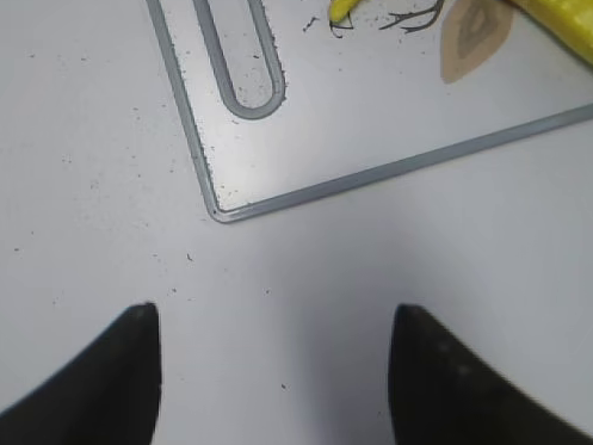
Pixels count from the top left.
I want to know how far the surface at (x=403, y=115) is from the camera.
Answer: 0.355 m
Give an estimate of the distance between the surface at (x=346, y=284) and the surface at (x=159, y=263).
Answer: 0.118 m
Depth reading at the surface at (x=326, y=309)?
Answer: 0.365 m
